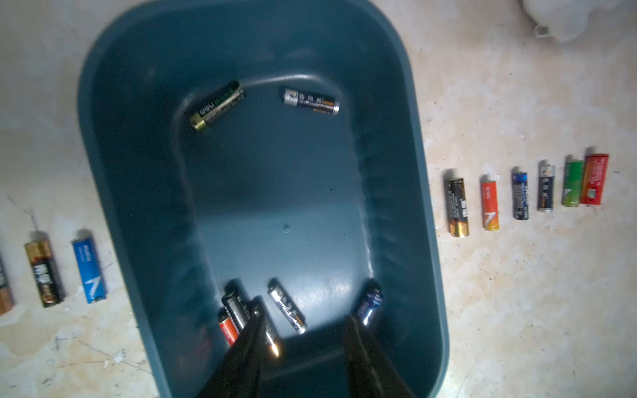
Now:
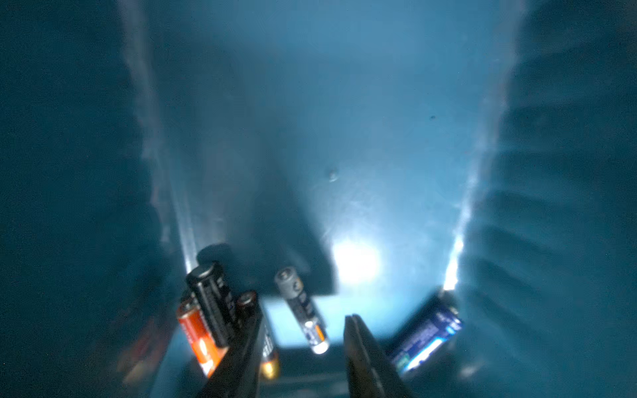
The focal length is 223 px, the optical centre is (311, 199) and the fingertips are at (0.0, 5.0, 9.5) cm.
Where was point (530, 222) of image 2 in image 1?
[387, 231]
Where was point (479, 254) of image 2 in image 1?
[378, 254]
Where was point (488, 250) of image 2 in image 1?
[381, 250]
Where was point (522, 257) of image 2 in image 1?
[390, 249]
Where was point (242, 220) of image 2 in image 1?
[243, 262]
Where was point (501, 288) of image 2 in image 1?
[392, 270]
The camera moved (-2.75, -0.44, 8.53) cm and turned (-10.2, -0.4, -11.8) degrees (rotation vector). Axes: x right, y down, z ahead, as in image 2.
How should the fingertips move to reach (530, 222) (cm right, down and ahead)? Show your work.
Match in image 1: (387, 231)
Lens distortion: small
Without the rotation = (387, 231) rotated by (10.2, 0.4, 11.8) degrees = (384, 206)
Parallax in x = 384 − 530 = -146 px
Pixels from centre = 384 − 311 = 73 px
Depth = (focal length × move right − pixels from centre × move ahead) ÷ parallax = (223 × (-2.75) − 73 × 8.53) ÷ (-146) = (-613.25 − 622.69) ÷ (-146) = -1235.94 ÷ (-146) = 8.5 cm
Right of the camera = (x − centre x) × depth ÷ focal length = (530 − 311) × 8.5 ÷ 223 = 8.3 cm
Down from the camera = (y − centre y) × depth ÷ focal length = (222 − 199) × 8.5 ÷ 223 = 0.9 cm
Offset = (right, down, depth) − fingertips = (8.3, 0.9, 8.5) − (0.0, 5.0, 9.5) = (8.3, -4.1, -1.0) cm
If I closed now, would that point be between the fingertips? no
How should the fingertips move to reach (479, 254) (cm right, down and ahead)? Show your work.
Match in image 1: (378, 254)
Lens distortion: small
Without the rotation = (378, 254) rotated by (10.2, 0.4, 11.8) degrees = (369, 226)
Parallax in x = 369 − 479 = -110 px
Pixels from centre = 369 − 311 = 58 px
Depth = (focal length × move right − pixels from centre × move ahead) ÷ parallax = (223 × (-2.75) − 58 × 8.53) ÷ (-110) = (-613.25 − 494.74) ÷ (-110) = -1107.99 ÷ (-110) = 10.1 cm
Right of the camera = (x − centre x) × depth ÷ focal length = (479 − 311) × 10.1 ÷ 223 = 7.6 cm
Down from the camera = (y − centre y) × depth ÷ focal length = (254 − 199) × 10.1 ÷ 223 = 2.5 cm
Offset = (right, down, depth) − fingertips = (7.6, 2.5, 10.1) − (0.0, 5.0, 9.5) = (7.6, -2.5, 0.6) cm
If I closed now, would that point be between the fingertips? no
